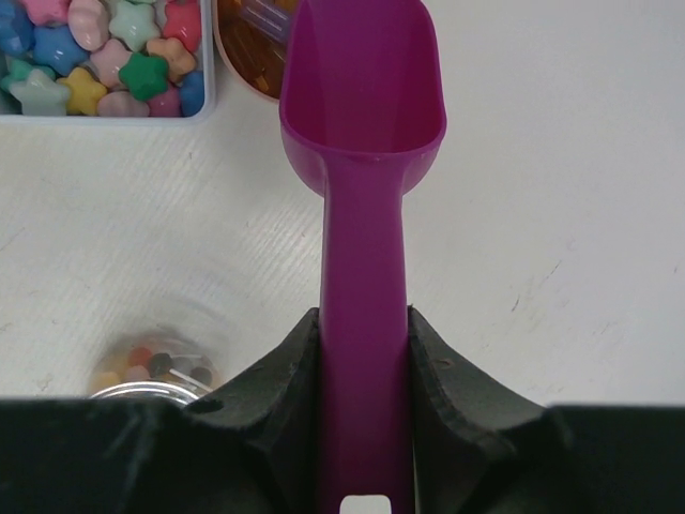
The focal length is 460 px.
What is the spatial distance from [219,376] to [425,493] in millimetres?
264

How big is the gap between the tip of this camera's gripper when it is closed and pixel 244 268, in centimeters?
17.3

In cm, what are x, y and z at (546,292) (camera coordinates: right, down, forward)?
(16.8, 2.9, 36.9)

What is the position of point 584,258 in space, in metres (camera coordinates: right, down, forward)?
(0.200, 0.001, 0.368)

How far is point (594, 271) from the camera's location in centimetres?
37.4

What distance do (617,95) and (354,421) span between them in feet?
1.106

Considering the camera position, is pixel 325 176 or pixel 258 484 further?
pixel 325 176

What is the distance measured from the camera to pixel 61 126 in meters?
0.261

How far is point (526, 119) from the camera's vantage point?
31.9 centimetres

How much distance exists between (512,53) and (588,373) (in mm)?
287

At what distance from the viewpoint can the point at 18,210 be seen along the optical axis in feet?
0.880

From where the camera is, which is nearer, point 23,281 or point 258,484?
point 258,484

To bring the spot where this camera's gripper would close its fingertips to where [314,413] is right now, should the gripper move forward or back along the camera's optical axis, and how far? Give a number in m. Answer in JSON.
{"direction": "back", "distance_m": 0.046}

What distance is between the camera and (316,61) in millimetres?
169

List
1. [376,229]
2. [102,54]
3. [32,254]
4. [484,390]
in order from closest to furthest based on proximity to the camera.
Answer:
[484,390] → [376,229] → [102,54] → [32,254]

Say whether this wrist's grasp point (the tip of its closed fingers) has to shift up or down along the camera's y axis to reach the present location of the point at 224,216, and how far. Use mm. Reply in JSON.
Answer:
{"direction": "up", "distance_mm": 44}

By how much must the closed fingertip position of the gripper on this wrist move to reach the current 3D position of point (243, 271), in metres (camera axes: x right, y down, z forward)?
(-0.071, -0.010, 0.159)

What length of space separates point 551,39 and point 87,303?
1.141 feet

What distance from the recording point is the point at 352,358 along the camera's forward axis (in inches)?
4.59

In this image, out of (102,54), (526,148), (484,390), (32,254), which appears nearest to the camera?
(484,390)

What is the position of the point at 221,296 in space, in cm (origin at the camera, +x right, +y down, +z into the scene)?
(-7.9, 2.6, 30.9)

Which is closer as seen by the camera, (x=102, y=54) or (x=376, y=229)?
(x=376, y=229)

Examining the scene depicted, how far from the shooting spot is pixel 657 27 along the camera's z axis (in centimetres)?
31.9

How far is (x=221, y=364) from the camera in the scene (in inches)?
12.74

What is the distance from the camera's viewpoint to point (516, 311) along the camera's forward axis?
14.49 inches

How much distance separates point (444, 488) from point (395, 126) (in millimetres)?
129

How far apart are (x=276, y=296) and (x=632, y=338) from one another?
327mm
